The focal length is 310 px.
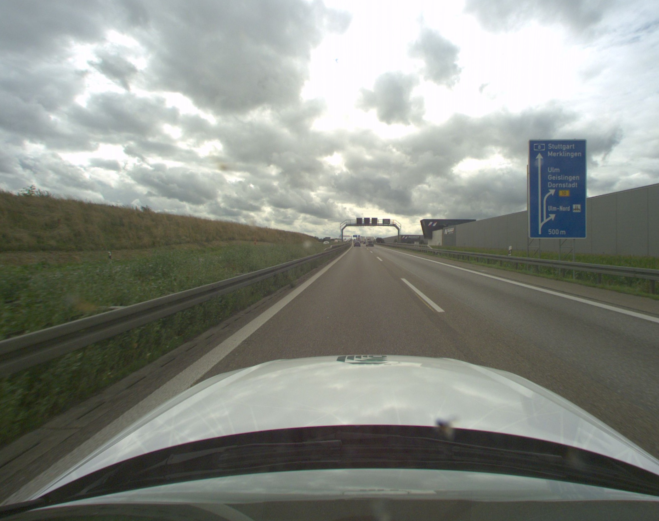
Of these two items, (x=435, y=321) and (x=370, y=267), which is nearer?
(x=435, y=321)

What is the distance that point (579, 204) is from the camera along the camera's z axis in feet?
53.8

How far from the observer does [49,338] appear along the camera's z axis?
10.2 feet

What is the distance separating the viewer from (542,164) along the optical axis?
16496 mm

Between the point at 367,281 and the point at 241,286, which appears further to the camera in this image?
the point at 367,281

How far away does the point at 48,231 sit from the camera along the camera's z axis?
26.2 metres

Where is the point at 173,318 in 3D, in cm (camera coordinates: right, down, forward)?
(-233, 86, 498)

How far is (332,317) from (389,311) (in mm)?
1271

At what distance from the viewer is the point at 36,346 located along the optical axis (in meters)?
3.00

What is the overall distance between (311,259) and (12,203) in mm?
26480

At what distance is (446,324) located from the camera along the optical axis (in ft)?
18.3

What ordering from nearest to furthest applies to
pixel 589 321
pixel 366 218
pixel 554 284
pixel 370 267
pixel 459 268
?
pixel 589 321
pixel 554 284
pixel 459 268
pixel 370 267
pixel 366 218

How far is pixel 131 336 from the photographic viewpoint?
4.08m

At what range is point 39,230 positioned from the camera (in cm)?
2554

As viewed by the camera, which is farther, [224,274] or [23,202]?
[23,202]

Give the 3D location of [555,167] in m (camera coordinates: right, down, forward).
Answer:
(13.31, -5.35, 16.41)

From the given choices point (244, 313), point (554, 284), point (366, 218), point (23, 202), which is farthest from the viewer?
point (366, 218)

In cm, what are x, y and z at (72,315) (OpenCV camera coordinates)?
(-276, 57, 365)

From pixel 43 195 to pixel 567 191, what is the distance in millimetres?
43671

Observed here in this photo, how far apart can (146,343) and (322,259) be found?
60.1ft

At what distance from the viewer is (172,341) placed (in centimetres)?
489

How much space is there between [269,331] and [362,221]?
6779cm

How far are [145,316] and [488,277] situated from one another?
12001 millimetres
